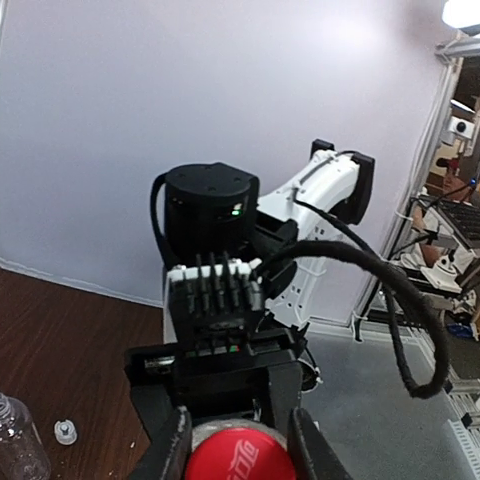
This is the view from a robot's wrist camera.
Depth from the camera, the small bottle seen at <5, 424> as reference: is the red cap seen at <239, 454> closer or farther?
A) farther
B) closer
B
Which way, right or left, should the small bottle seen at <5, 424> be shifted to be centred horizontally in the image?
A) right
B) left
A
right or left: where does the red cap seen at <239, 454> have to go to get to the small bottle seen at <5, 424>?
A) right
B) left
B
